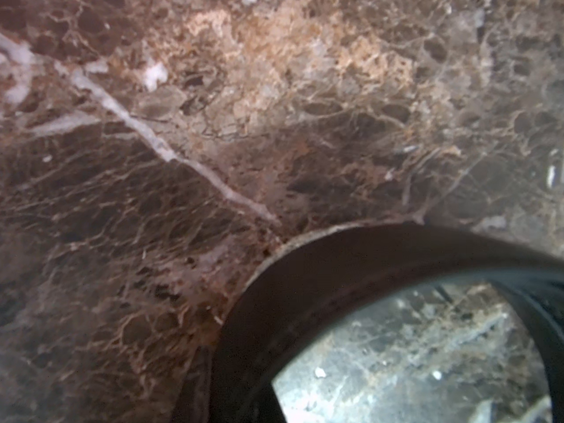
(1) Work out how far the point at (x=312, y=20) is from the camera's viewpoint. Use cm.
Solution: About 10.3 cm from the camera.
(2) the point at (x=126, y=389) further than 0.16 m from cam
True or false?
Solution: False
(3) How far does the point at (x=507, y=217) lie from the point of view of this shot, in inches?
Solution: 5.2 in.
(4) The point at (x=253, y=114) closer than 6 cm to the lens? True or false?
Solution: False
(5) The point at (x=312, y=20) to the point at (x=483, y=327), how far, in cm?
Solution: Looks like 12.3 cm.
